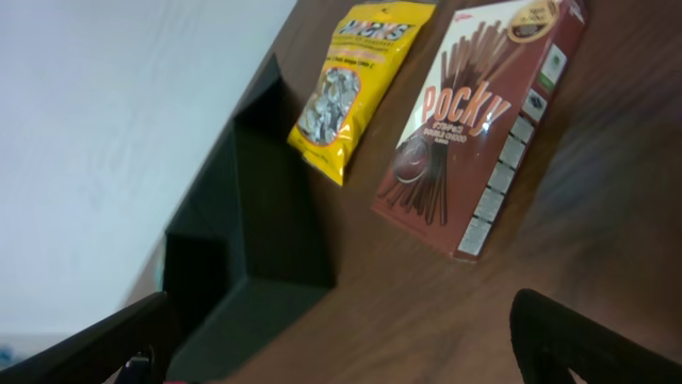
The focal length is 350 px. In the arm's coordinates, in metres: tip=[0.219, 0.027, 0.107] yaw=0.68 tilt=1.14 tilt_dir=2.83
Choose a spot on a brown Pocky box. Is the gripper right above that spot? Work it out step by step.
Brown Pocky box: pixel (509, 41)
Spot straight below the gripper: (530, 332)
Gap right in the image ≈ 0.033 m (measured in the arm's xy plane; from this camera angle, the point appears left of the landing spot)
Gap up in the image ≈ 0.147 m
Image right, in the arm's axes = (cos(yaw), sin(yaw)) = (cos(0.68), sin(0.68)) = (0.778, 0.629)
Image up, in the arm's axes = (-sin(yaw), cos(yaw)) = (-0.629, 0.778)
Move = gap right · image right + gap up · image up = 0.033 · (0.778, 0.629) + 0.147 · (-0.629, 0.778) = (-0.067, 0.135) m
Goal = tip + move = (0.219, 0.027) + (-0.067, 0.135) = (0.152, 0.162) m
Distance to move = √((-0.067)² + 0.135²) = 0.151 m
Lined up (within 0.02 m)? 0.151 ≥ 0.02, so no
